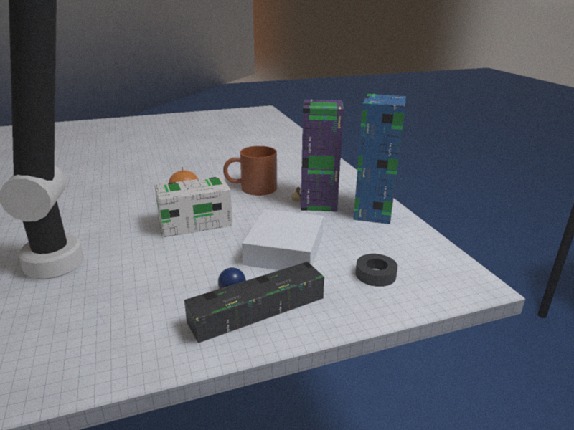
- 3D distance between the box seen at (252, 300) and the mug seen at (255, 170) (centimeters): 40
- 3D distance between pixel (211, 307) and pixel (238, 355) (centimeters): 7
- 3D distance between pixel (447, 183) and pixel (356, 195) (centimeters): 196
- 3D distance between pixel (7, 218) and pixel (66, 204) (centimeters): 10
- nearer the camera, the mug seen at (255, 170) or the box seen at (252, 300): box
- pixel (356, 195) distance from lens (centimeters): 83
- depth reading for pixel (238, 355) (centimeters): 54
